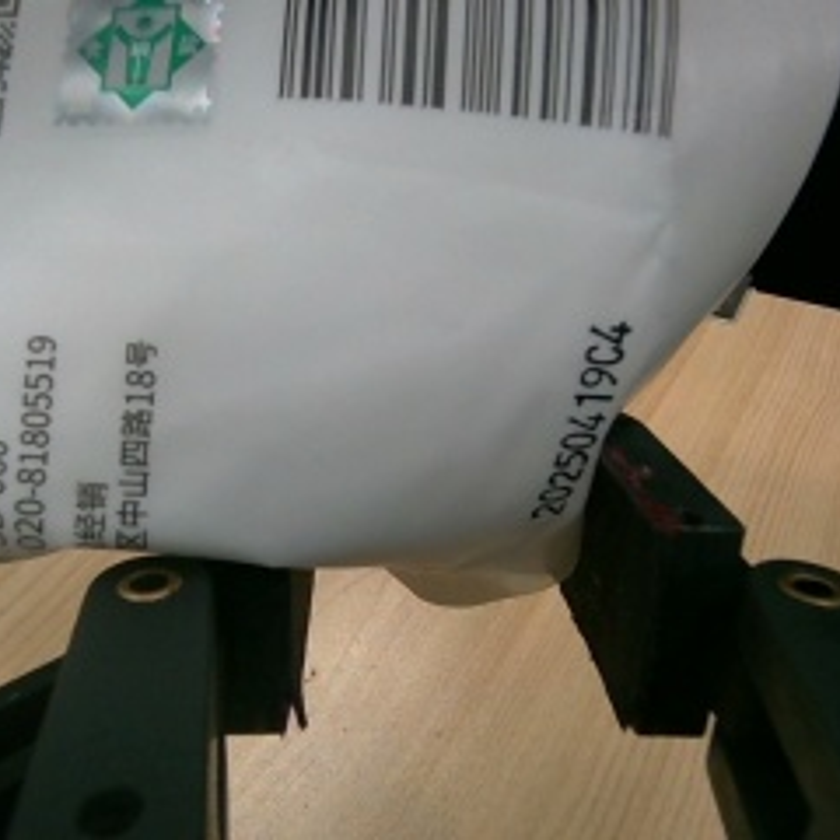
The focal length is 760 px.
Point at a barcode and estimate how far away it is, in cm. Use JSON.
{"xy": [568, 61], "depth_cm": 6.4}
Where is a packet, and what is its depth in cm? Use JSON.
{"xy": [134, 274], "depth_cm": 6.1}
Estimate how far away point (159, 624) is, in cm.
5.8
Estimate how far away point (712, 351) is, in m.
0.305
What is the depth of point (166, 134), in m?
0.063
